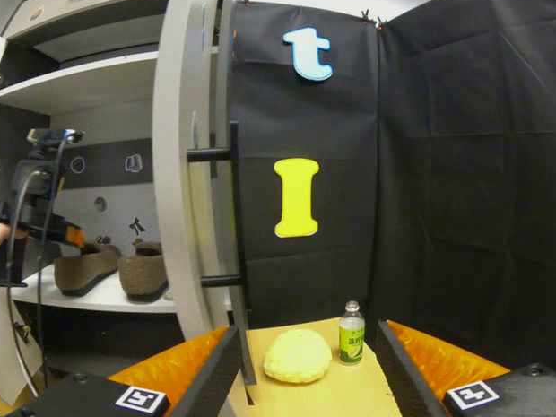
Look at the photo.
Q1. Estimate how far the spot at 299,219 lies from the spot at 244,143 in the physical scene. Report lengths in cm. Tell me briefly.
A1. approx 40.4 cm

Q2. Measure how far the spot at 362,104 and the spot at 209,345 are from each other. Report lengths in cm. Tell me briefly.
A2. 129.8 cm or so.

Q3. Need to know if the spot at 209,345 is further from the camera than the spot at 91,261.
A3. No

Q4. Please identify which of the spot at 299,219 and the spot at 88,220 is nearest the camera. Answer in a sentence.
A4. Pretty sure it's the spot at 88,220.

